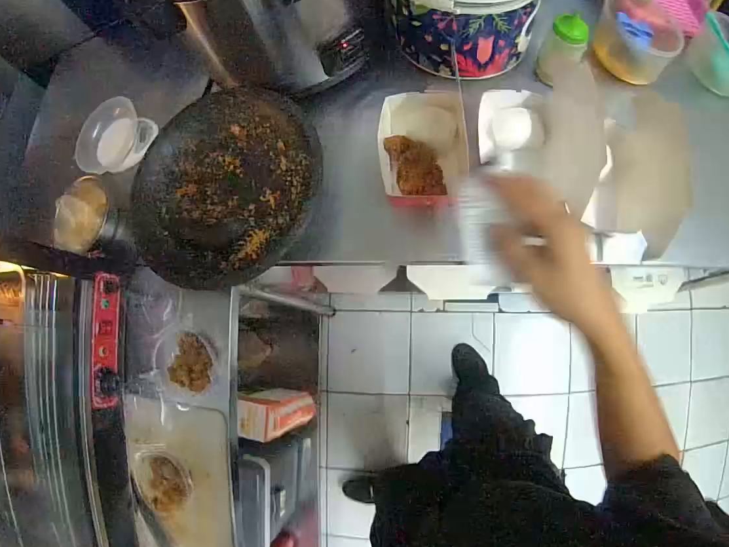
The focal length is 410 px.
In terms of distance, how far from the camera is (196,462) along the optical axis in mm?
584

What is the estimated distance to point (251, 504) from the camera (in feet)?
2.954

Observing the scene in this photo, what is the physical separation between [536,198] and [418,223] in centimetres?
55.9

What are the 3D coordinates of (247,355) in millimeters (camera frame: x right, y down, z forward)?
(-387, 270, 1278)

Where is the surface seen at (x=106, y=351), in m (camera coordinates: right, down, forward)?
(-0.436, 0.129, 0.574)

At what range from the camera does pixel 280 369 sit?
1.321 metres

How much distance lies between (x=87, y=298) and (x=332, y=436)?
105.6 cm

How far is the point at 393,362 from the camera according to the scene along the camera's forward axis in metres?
1.396

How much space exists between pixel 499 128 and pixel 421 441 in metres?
1.126

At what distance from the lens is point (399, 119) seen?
0.621 metres

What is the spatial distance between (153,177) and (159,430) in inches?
17.54

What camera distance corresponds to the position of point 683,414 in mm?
1163

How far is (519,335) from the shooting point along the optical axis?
136.3 centimetres

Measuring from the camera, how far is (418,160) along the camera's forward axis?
0.581 m

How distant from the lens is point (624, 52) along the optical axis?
0.558m

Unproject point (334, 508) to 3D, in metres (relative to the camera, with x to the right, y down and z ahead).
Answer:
(-0.111, 0.867, 1.310)
